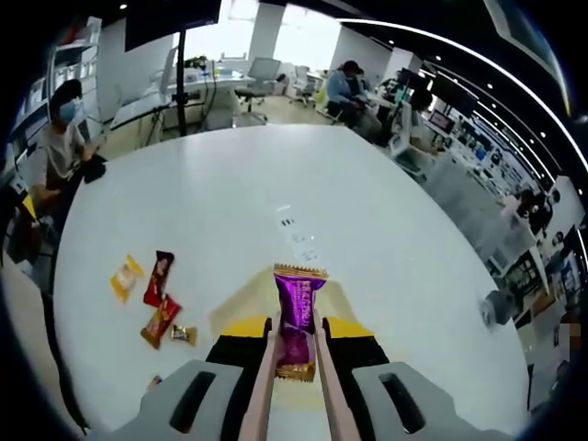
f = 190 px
What's the spatial distance between point x=300, y=300 and point x=302, y=140, in meters? Number only. Answer: 0.646
What is the depth value of point x=302, y=140, in meters? Number only. Answer: 0.659
Quick sanity check: point x=314, y=230 more than 0.3 m out from the camera? Answer: Yes
